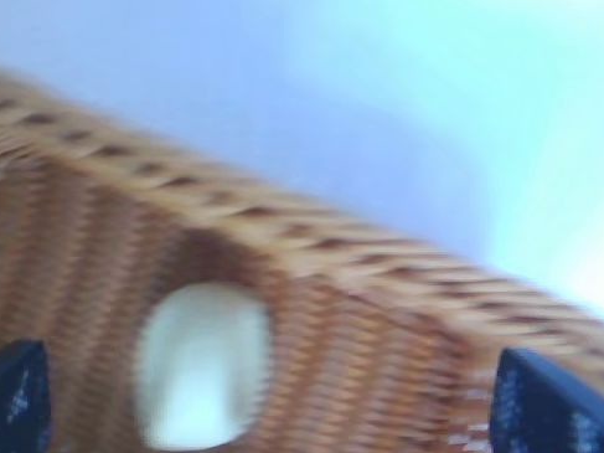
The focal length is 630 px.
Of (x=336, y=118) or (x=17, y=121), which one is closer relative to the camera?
(x=17, y=121)

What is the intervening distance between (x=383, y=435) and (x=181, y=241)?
12.0cm

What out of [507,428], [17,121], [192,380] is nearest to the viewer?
[507,428]

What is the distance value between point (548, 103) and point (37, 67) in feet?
0.68

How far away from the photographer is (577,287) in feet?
0.89

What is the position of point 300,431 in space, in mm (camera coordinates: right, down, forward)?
(-1, 89, 278)

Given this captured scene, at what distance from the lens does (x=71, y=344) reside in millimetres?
272

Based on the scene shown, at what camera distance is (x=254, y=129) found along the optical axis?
263mm

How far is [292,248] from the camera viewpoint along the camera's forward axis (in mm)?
189

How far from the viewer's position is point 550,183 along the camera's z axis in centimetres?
26.6

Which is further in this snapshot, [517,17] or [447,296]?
[517,17]

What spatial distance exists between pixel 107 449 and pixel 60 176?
0.396ft

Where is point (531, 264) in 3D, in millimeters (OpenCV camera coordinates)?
(95, 16, 270)

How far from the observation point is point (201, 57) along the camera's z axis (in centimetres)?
25.9

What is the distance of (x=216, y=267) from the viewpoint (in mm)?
268

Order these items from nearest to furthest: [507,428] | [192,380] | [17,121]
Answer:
[507,428]
[17,121]
[192,380]

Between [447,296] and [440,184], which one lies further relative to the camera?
[440,184]

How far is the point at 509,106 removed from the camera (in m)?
0.26

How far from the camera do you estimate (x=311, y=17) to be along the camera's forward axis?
25.8cm

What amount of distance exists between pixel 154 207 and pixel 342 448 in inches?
5.19

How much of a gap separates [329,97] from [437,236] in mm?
73

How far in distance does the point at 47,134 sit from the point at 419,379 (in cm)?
17.9

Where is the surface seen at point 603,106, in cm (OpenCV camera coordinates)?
(12.0, -4.8, 26.3)
